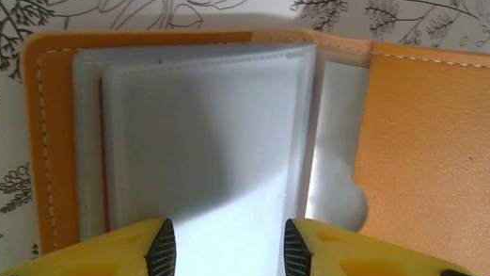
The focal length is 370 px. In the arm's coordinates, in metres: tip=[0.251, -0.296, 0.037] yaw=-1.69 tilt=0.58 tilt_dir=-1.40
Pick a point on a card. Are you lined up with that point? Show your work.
Card: at (104, 189)
Going straight down, the gripper lands at: (208, 214)
Gap right in the image ≈ -0.027 m
Gap up in the image ≈ 0.014 m
Image right, in the arm's axes = (cos(yaw), sin(yaw)) = (cos(-1.69), sin(-1.69)) = (-0.119, -0.993)
Image up, in the arm's axes = (-sin(yaw), cos(yaw)) = (0.993, -0.119)
Move = gap right × image right + gap up × image up = -0.027 × (-0.119, -0.993) + 0.014 × (0.993, -0.119) = (0.017, 0.025) m
Goal = tip + move = (0.251, -0.296) + (0.017, 0.025) = (0.268, -0.271) m
Distance to move = √(0.017² + 0.025²) = 0.030 m
Lined up (within 0.02 m)? 0.030 ≥ 0.02, so no
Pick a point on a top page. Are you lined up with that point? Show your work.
Top page: at (201, 147)
Going straight down, the gripper lands at: (208, 214)
Gap right in the image ≈ -0.002 m
Gap up in the image ≈ 0.021 m
Image right, in the arm's axes = (cos(yaw), sin(yaw)) = (cos(-1.69), sin(-1.69)) = (-0.119, -0.993)
Image up, in the arm's axes = (-sin(yaw), cos(yaw)) = (0.993, -0.119)
Move = gap right × image right + gap up × image up = -0.002 × (-0.119, -0.993) + 0.021 × (0.993, -0.119) = (0.021, -0.001) m
Goal = tip + move = (0.251, -0.296) + (0.021, -0.001) = (0.272, -0.297) m
Distance to move = √(0.021² + (-0.001)²) = 0.021 m
Lined up (within 0.02 m)? 0.021 ≥ 0.02, so no
